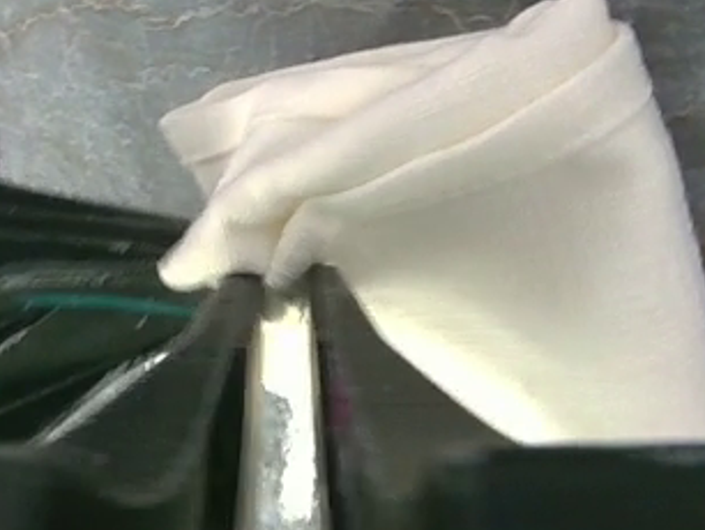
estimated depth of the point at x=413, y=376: 100 millimeters
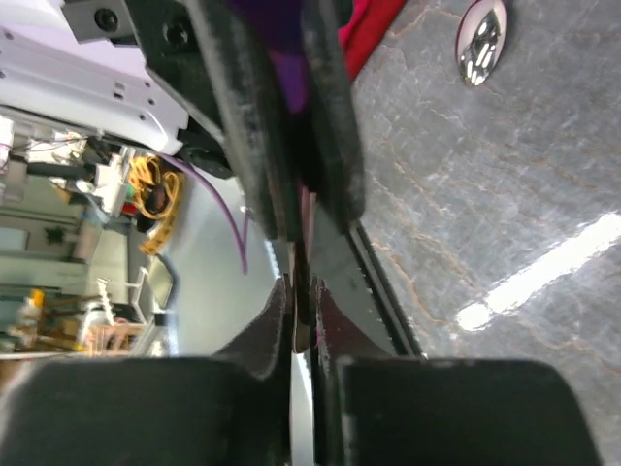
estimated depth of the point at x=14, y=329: 3198 millimeters
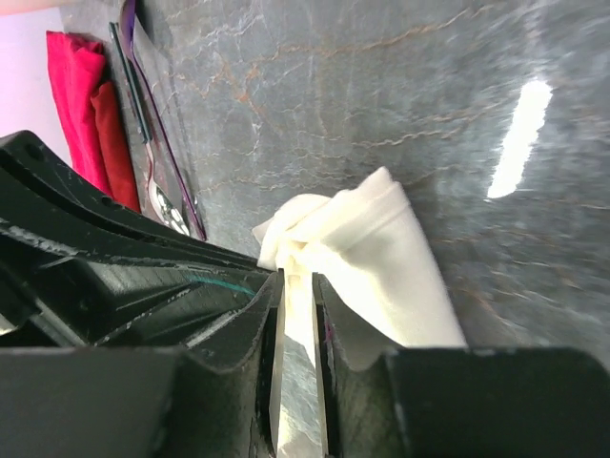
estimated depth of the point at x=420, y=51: 125 millimeters
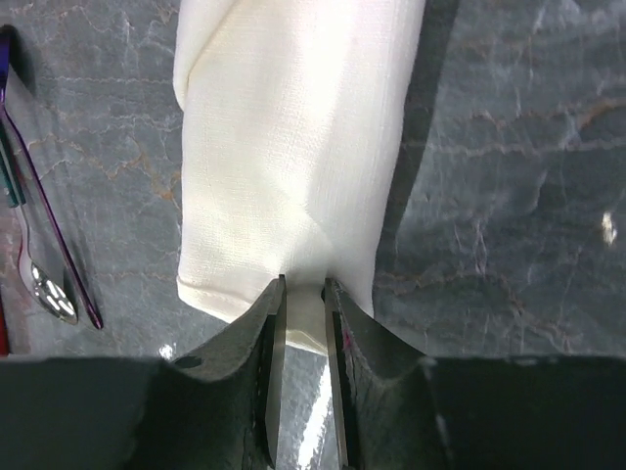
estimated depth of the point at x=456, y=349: 134 millimeters
